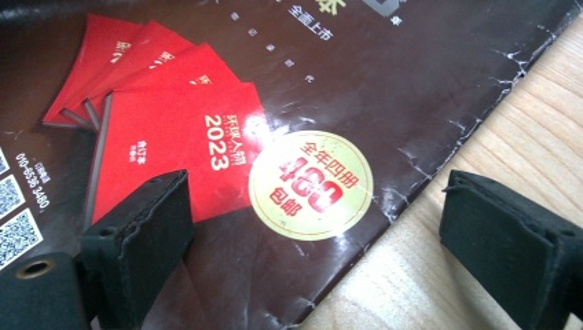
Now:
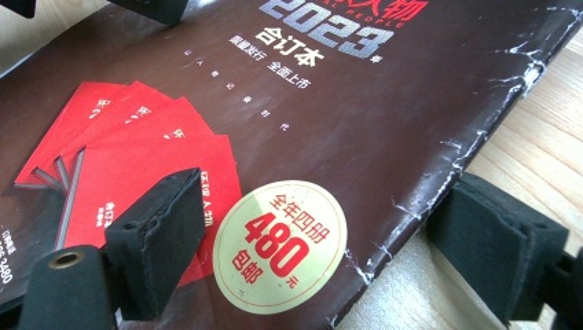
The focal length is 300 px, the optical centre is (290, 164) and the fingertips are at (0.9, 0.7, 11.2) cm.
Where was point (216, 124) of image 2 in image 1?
[241, 71]
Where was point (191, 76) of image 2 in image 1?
[210, 18]
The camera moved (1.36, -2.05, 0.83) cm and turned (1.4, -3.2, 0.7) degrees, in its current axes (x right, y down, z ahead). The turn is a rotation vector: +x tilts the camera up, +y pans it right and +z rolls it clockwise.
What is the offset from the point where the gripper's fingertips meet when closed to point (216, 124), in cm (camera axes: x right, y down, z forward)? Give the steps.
Same point in image 1: (241, 71)
Lens distortion: small
Without the rotation = (241, 71) rotated by (-1.4, 3.2, -0.7) degrees = (257, 80)
Parallax in y = 80 - 124 = -44 px
Pixels from centre = 80 - 164 = -84 px
Depth = (focal length · move down - pixels from centre · move ahead) / parallax = (300 · (-2.05) - (-84) · 0.83) / (-44) = (-615 - (-69.72)) / (-44) = -545.28 / (-44) = 12.4 cm
Right of the camera = (x - centre x) · depth / focal length = (216 - 290) · 12.4 / 300 = -3.1 cm
Down from the camera = (y - centre y) · depth / focal length = (124 - 164) · 12.4 / 300 = -1.7 cm
Offset = (right, down, depth) - fingertips = (-3.1, -1.7, 12.4) - (0.9, 0.7, 11.2) = (-4.0, -2.4, 1.2) cm
If I closed now, would that point be between the fingertips? no
